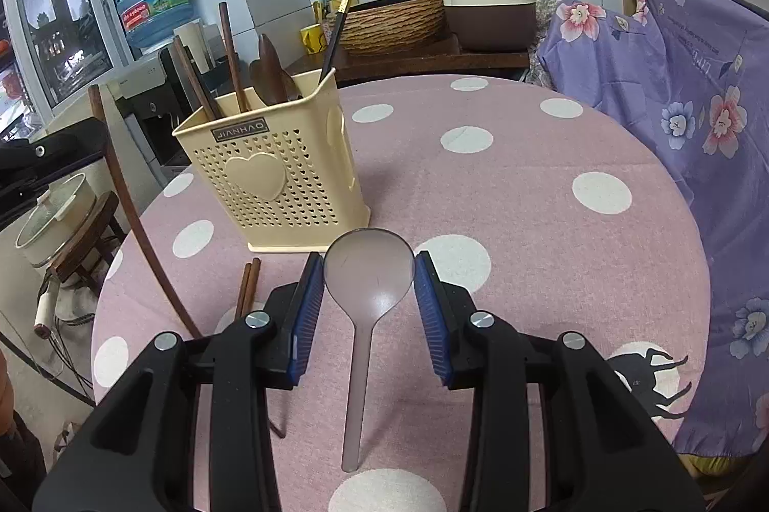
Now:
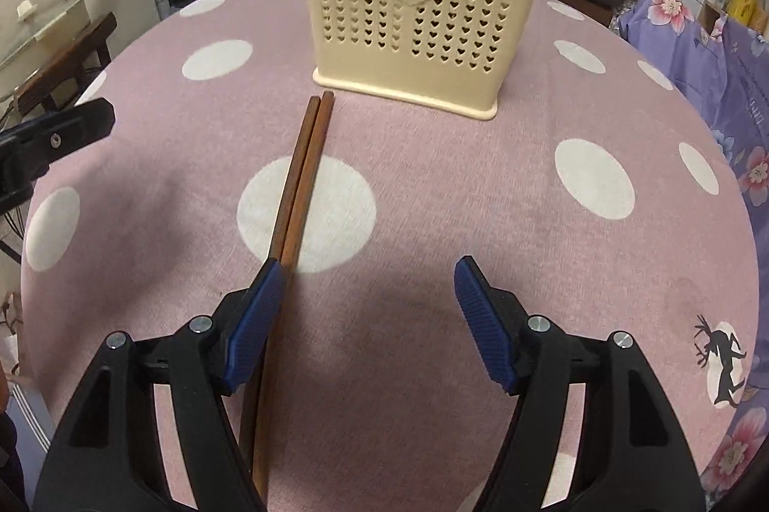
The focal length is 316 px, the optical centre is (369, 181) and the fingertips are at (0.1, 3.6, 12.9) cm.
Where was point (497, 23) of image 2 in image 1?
[322, 195]
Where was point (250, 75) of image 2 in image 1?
[213, 250]
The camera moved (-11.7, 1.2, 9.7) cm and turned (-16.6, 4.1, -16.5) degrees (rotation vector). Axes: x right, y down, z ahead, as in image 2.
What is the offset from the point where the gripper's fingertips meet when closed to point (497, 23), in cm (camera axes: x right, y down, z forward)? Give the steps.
Same point in image 1: (322, 195)
Lens distortion: too large to triangulate
Estimated depth ≈ 14.6 cm
Right of the camera ≈ 7.0 cm
Down from the camera ≈ -8.6 cm
From the fingertips = (right, down, depth) − fingertips = (7.0, -8.6, 14.6) − (0.1, 3.6, 12.9) = (6.9, -12.2, 1.7) cm
Would closing now pinch that exact spot? no
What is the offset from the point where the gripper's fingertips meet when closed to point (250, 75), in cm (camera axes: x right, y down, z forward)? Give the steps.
Same point in image 1: (213, 250)
Lens distortion: too large to triangulate
Estimated depth ≈ 22.7 cm
Right of the camera ≈ -9.4 cm
Down from the camera ≈ -8.4 cm
From the fingertips = (right, down, depth) − fingertips = (-9.4, -8.4, 22.7) − (0.1, 3.6, 12.9) = (-9.5, -12.0, 9.8) cm
Would closing now pinch that exact spot? no
